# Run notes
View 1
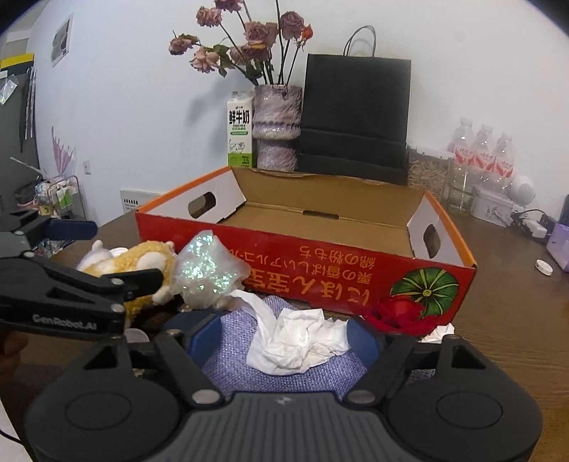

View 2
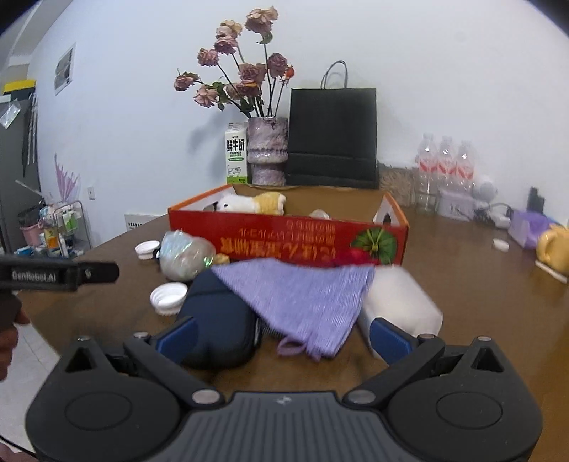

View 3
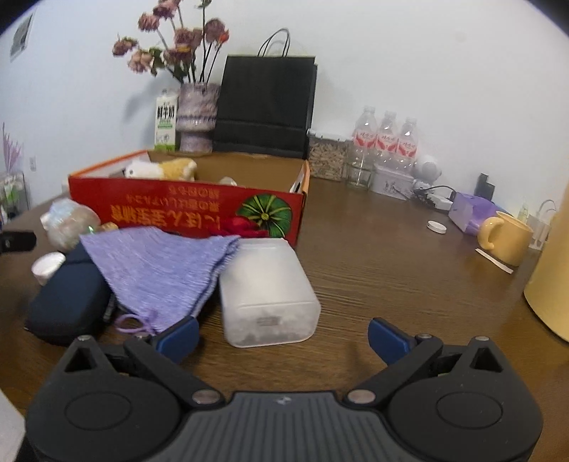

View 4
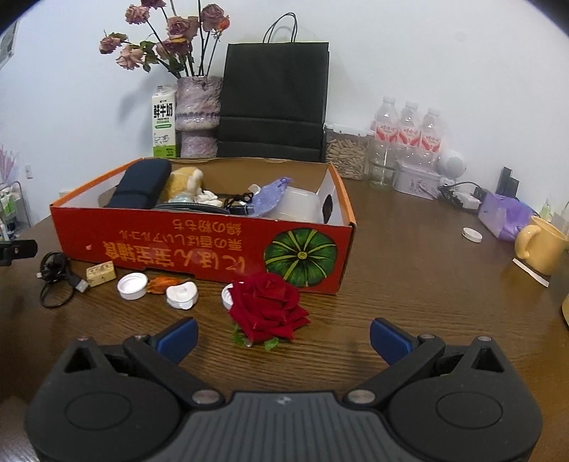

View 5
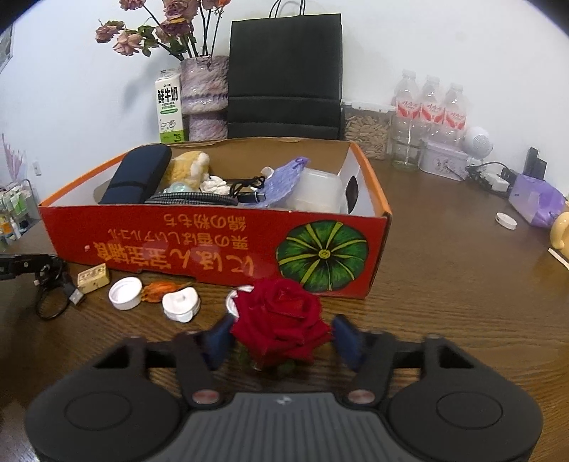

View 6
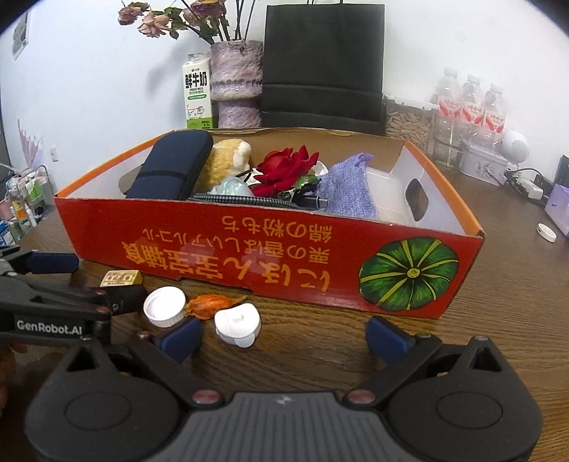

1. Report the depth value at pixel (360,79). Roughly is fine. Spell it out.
forty-two centimetres
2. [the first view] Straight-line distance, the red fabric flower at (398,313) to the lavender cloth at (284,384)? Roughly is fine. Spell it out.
nine centimetres
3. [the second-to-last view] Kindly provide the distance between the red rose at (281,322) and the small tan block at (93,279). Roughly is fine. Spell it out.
eighteen centimetres
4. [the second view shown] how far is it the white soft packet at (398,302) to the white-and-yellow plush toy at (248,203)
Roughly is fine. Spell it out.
thirty-three centimetres
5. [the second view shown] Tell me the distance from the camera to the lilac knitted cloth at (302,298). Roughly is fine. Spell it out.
twenty-four centimetres
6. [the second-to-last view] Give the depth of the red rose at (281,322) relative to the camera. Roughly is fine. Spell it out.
twelve centimetres
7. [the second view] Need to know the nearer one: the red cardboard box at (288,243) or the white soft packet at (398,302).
the white soft packet
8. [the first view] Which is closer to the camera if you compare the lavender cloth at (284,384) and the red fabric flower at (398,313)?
the lavender cloth
